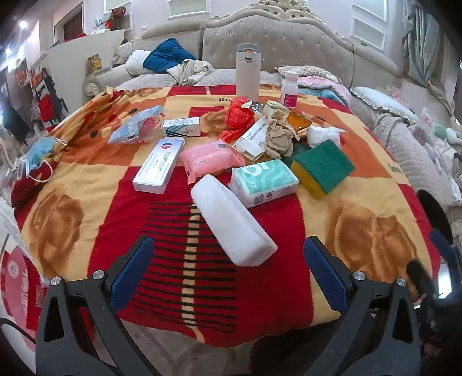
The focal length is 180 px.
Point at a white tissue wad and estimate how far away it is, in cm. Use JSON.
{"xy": [322, 134], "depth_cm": 27.4}
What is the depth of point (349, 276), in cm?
6.4
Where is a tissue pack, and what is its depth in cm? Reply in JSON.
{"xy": [264, 182], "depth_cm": 20.8}
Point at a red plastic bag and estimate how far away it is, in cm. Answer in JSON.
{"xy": [238, 119], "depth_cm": 31.7}
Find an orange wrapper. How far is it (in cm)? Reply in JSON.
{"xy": [299, 121], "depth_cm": 27.7}
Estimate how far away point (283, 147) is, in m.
0.249
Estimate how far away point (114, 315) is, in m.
0.043
